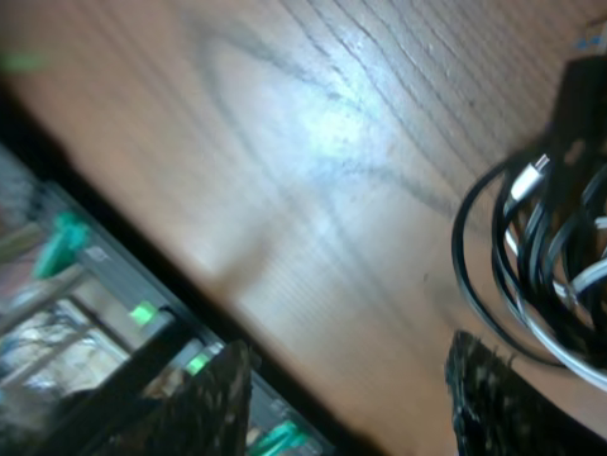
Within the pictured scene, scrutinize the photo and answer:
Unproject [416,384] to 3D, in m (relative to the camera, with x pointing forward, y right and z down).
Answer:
(0.268, 0.076, 0.104)

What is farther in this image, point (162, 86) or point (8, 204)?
point (8, 204)

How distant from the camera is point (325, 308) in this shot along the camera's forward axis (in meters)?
0.272

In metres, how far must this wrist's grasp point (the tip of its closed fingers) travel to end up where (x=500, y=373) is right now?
0.037

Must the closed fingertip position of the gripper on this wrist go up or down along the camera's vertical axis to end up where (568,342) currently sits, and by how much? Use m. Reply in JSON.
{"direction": "down", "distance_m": 0.021}

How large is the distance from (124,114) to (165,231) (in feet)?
0.281

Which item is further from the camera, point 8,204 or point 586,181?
point 8,204

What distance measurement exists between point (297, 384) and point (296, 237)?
0.463ft

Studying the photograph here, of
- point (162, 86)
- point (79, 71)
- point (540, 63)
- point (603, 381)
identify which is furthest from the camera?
point (79, 71)

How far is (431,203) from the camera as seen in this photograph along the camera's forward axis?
0.200m

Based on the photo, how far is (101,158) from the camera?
1.003 ft

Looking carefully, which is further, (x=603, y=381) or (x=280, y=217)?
(x=280, y=217)

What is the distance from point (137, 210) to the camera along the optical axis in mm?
316

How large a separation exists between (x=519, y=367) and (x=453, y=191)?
0.114 m

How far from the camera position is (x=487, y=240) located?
7.69 inches

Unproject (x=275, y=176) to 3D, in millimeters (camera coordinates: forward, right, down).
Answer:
(239, -16, -29)

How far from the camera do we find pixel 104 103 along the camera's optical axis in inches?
10.88

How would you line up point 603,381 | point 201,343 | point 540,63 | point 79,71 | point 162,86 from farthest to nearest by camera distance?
point 201,343
point 79,71
point 162,86
point 603,381
point 540,63

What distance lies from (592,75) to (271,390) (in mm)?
289

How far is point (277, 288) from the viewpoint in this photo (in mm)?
284

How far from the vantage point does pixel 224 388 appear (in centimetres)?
7.5

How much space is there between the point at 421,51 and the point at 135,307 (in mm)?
282

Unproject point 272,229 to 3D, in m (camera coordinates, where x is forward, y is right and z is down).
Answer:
(0.260, -0.019, 0.001)

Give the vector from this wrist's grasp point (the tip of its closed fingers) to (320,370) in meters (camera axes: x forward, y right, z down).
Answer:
(0.213, 0.005, 0.072)

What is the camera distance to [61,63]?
27.8cm

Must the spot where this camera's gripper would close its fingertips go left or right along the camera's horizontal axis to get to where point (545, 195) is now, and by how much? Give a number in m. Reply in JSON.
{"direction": "right", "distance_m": 0.097}

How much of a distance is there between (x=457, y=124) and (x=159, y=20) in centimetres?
16.6
